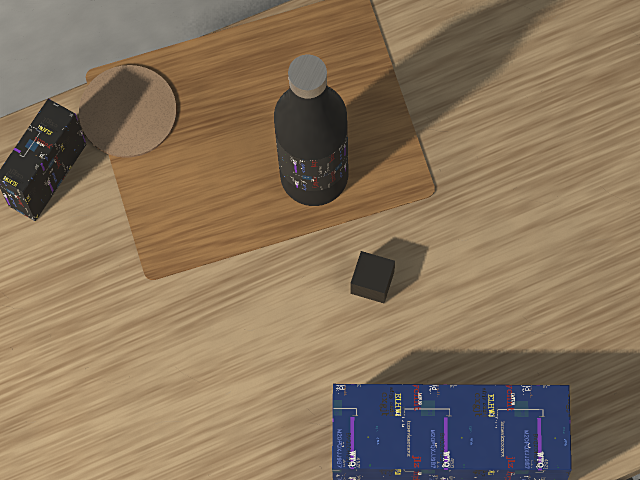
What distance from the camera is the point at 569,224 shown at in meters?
1.89

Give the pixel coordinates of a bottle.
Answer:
(311, 135)

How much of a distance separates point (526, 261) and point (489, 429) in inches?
7.24

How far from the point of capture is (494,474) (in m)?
1.77

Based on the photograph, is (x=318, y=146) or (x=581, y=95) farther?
(x=581, y=95)

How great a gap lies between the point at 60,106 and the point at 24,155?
0.173ft

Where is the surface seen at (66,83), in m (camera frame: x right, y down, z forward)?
(-0.321, -0.198, 2.754)

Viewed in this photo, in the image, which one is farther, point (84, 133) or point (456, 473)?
point (84, 133)

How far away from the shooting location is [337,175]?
72.72 inches

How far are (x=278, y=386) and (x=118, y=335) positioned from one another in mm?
145

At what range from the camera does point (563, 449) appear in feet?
5.76

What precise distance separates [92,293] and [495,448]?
14.94 inches

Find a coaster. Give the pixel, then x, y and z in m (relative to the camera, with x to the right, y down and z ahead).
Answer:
(127, 111), at (-0.170, -0.114, 1.924)

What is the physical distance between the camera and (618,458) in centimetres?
182.5

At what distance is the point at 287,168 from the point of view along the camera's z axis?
183.0cm

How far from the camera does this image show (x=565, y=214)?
1893 mm

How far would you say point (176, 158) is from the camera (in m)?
1.91

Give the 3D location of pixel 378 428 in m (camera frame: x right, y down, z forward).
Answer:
(0.047, 0.153, 1.764)
